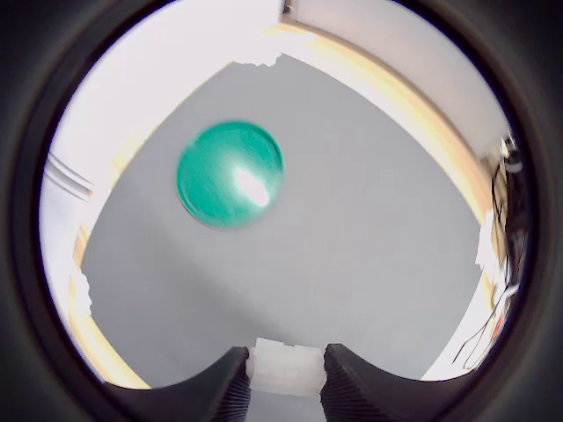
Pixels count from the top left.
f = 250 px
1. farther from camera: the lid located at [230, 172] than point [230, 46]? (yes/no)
no
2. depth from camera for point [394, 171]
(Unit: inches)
The depth is 7.7 inches.
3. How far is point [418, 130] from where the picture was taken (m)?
Approximately 0.208 metres.
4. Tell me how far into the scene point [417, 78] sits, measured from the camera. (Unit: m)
It's 0.204 metres away.
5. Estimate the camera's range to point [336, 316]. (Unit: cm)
The depth is 17.4 centimetres.
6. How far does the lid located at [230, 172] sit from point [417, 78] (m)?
Straight line: 0.255 metres.
